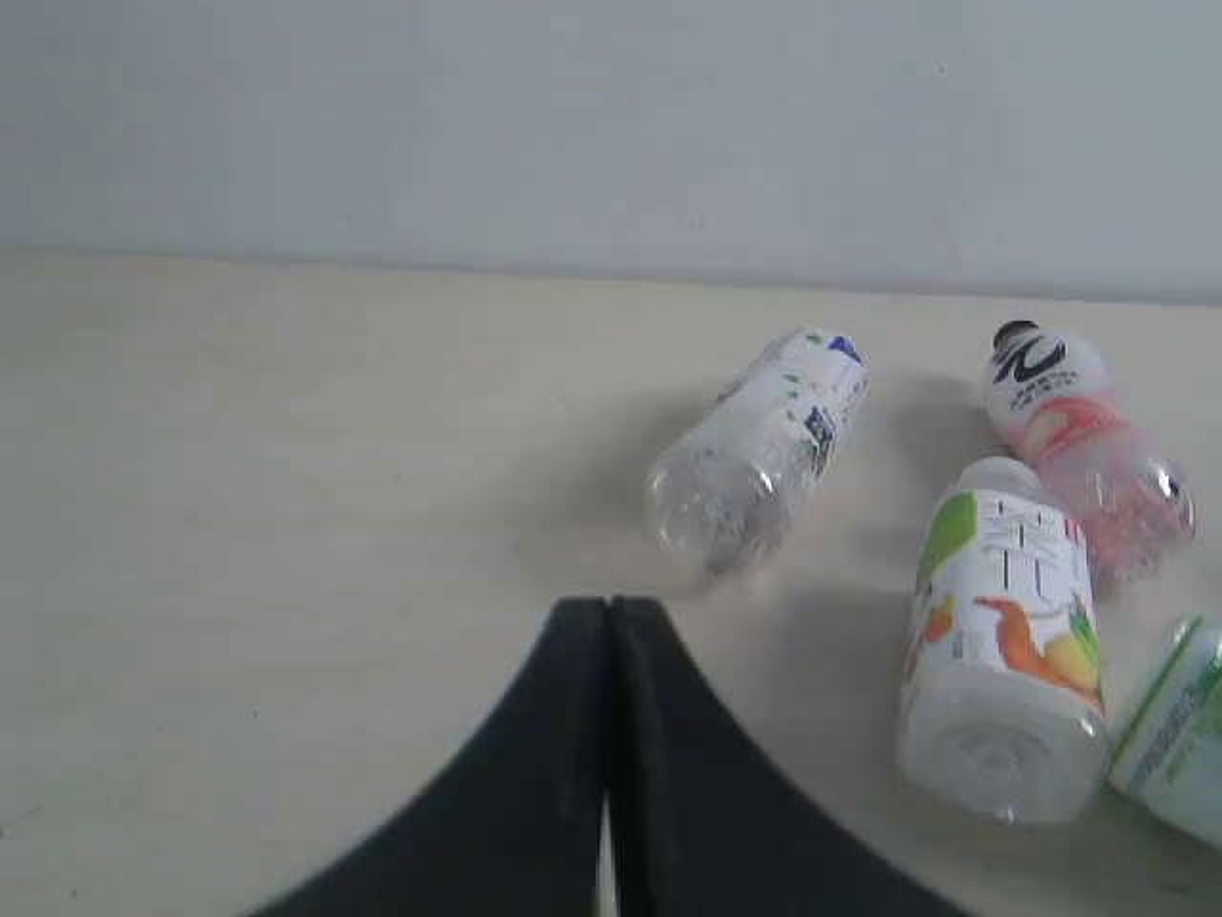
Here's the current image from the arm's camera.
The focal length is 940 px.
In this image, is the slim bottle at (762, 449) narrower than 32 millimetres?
No
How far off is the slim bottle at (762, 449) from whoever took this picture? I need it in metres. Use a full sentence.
The camera is separated from the slim bottle at (762, 449) by 0.406 metres.
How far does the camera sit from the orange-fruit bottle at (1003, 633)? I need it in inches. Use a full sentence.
Along the camera's viewing axis, the orange-fruit bottle at (1003, 633) is 12.7 inches out.
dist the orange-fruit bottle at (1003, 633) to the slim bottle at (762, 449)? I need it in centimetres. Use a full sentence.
A straight line from the orange-fruit bottle at (1003, 633) to the slim bottle at (762, 449) would be 12.3 centimetres long.
